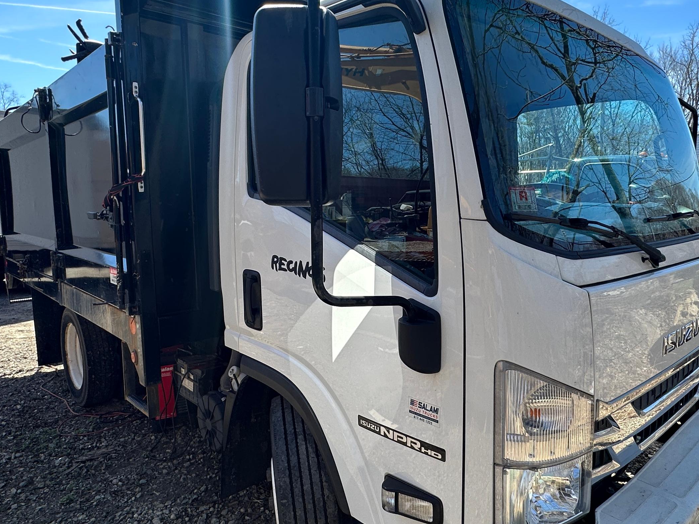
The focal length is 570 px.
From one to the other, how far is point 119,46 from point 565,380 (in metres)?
2.55

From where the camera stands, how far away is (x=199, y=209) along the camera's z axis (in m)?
3.10

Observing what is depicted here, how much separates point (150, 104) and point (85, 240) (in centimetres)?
172

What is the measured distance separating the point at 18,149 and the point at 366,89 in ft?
16.9

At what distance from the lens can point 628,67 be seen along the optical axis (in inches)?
93.7

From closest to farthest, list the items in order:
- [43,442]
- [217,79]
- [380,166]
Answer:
[380,166] → [217,79] → [43,442]

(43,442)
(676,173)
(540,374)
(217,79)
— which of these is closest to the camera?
(540,374)

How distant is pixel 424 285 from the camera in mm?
1748

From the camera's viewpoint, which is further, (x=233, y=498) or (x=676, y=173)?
(x=233, y=498)

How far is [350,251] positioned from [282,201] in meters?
0.47

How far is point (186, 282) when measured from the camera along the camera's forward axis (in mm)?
3114

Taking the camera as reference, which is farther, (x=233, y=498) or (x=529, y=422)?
(x=233, y=498)

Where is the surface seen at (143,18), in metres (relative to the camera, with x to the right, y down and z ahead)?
(-0.98, -1.18, 2.76)

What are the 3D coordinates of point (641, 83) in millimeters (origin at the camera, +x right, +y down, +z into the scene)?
(1303, -795, 2435)

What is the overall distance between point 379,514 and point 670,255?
1.41 metres

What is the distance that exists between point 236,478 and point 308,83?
2.05m

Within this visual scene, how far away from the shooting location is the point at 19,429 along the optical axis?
4774 mm

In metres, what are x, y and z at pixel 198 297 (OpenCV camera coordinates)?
(-0.82, 0.19, 3.15)

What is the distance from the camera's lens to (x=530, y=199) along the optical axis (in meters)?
1.69

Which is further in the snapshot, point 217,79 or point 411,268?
point 217,79

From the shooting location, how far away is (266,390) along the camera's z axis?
268 cm

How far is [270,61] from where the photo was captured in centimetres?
157

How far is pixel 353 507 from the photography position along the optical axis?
207 centimetres
